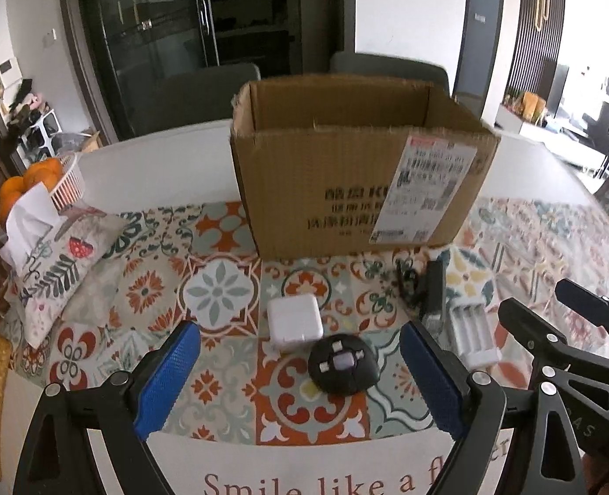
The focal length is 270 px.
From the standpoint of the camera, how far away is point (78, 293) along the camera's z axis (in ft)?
0.88

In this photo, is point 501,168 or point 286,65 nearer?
point 501,168

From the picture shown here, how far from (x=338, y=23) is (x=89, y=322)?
1.54 metres

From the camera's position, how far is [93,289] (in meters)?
0.27

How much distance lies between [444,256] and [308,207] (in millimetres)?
181

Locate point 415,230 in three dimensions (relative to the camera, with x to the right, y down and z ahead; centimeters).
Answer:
(12.0, -1.8, 27.4)

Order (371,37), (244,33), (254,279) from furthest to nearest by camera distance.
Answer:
1. (244,33)
2. (371,37)
3. (254,279)

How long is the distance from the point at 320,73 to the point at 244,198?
1.51 metres

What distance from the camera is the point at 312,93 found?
283 millimetres

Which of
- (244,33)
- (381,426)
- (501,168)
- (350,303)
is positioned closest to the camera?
(381,426)

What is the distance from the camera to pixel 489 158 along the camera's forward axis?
19.9 centimetres

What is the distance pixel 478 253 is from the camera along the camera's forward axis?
294mm

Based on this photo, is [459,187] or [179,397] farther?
[459,187]

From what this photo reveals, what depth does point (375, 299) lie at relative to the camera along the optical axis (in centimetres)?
26.3

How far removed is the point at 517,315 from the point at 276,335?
0.18 meters

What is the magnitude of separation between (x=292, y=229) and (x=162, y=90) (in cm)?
60.8

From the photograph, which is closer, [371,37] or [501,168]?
[501,168]

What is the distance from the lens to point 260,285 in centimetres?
27.7

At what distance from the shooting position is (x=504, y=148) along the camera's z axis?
488 mm

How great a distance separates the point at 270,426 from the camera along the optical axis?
0.616ft

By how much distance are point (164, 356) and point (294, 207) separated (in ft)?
0.57

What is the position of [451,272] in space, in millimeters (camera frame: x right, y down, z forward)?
(171, 28, 279)

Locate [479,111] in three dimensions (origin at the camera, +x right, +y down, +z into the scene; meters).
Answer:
(1.985, -1.533, 2.287)
